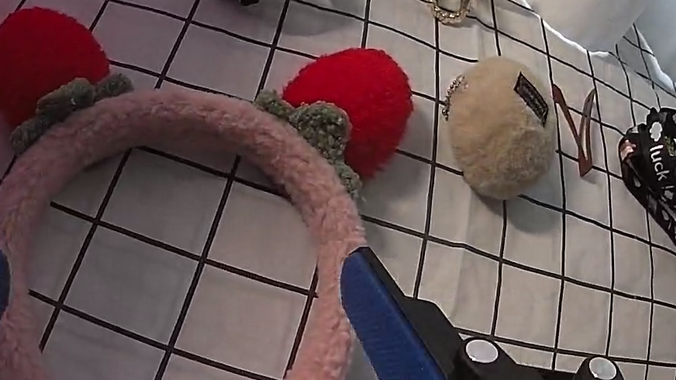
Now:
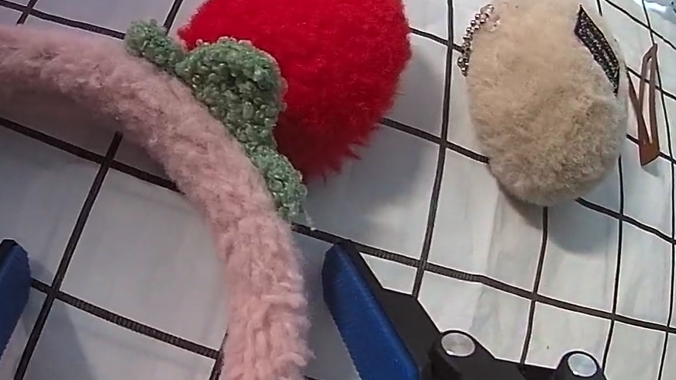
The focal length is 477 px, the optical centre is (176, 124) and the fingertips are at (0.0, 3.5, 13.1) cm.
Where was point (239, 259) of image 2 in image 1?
[329, 221]
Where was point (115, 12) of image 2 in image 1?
[222, 80]
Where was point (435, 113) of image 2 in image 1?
[428, 144]
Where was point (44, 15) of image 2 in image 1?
[173, 81]
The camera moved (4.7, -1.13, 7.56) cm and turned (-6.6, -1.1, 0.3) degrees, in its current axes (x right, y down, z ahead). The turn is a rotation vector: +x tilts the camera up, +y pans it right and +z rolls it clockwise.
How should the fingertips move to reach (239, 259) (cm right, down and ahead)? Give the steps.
Match in image 1: (329, 221)
Lens distortion: too large to triangulate
Estimated depth ≈ 9.4 cm
Right of the camera = (x - centre x) * depth / focal length = (239 - 176) * 9.4 / 477 = 1.2 cm
Down from the camera = (y - centre y) * depth / focal length = (259 - 124) * 9.4 / 477 = 2.7 cm
Offset = (right, down, depth) - fingertips = (1.2, 2.7, 9.4) - (0.0, 3.5, 13.1) = (1.2, -0.8, -3.7) cm
Would closing now pinch that exact spot? maybe
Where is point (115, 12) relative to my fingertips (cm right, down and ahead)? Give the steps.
Match in image 1: (222, 80)
Lens distortion: small
With the camera's turn undone = (222, 80) rotated by (6.6, 1.1, -0.3) degrees = (232, 23)
Disparity in x = 232 - 115 = 117 px
Pixels from centre = 232 - 176 = 56 px
Depth = (focal length * move right - pixels from centre * move ahead) / disparity = (477 * 4.7 - 56 * 7.56) / 117 = (2241.9 - 423.36) / 117 = 1818.54 / 117 = 15.5 cm
Right of the camera = (x - centre x) * depth / focal length = (115 - 176) * 15.5 / 477 = -2.0 cm
Down from the camera = (y - centre y) * depth / focal length = (12 - 124) * 15.5 / 477 = -3.6 cm
Offset = (right, down, depth) - fingertips = (-2.0, -3.6, 15.5) - (0.0, 3.5, 13.1) = (-2.0, -7.1, 2.4) cm
Would closing now pinch that exact spot? no
